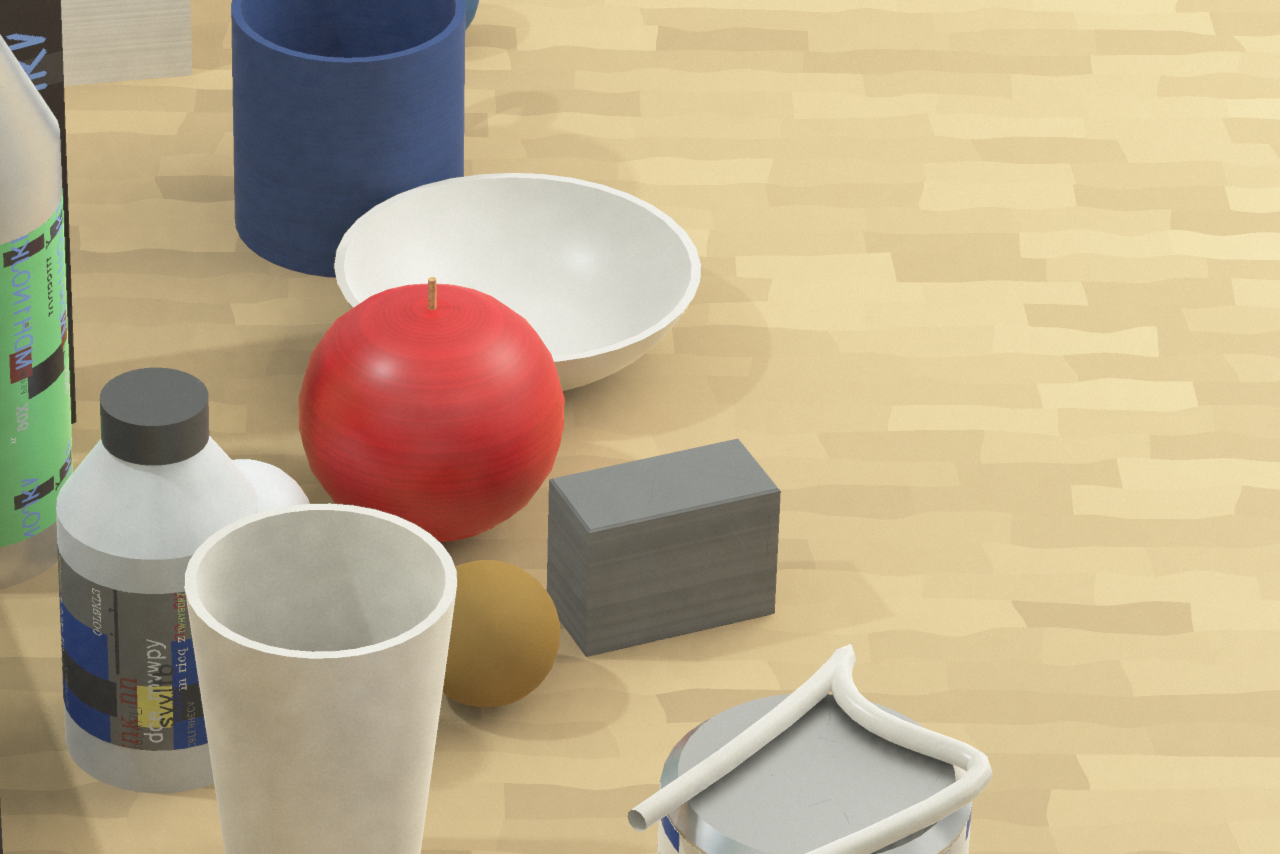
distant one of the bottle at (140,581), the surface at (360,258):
surface at (360,258)
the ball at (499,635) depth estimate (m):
1.52
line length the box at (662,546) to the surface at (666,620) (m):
0.03
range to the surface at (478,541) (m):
1.61
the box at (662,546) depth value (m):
1.55
